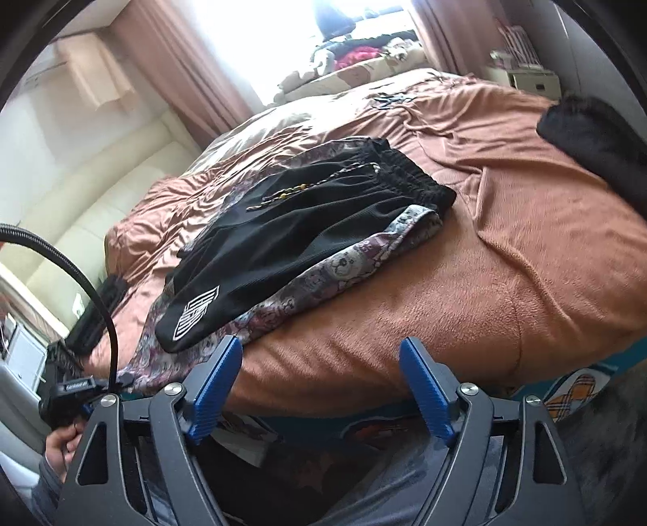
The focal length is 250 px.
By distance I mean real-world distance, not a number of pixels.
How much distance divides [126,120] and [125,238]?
3.883ft

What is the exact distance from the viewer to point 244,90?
1.413 meters

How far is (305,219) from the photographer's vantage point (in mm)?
296

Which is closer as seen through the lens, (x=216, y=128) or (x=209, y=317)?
(x=209, y=317)

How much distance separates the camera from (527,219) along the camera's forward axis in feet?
0.591

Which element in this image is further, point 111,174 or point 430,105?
point 111,174

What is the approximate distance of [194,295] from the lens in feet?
1.063

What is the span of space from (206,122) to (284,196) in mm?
1681

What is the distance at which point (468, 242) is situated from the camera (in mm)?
197

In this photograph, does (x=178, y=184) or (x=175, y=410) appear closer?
(x=175, y=410)

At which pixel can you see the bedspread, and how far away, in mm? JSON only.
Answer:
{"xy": [526, 259], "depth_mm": 151}

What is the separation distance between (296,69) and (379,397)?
5.883ft

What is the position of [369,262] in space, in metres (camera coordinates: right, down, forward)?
(0.039, -0.013, 0.208)

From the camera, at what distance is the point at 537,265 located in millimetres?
148

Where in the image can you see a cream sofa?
(101, 194)

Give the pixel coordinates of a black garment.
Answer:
(595, 134)

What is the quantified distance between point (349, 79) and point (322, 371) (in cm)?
161.5

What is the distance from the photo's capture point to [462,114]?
15.40 inches

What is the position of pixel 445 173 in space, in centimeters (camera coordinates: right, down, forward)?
(15.6, -13.3, 28.6)

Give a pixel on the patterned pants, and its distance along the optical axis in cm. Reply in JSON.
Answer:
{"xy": [324, 275], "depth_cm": 21.4}

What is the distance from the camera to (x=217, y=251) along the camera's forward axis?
14.82 inches
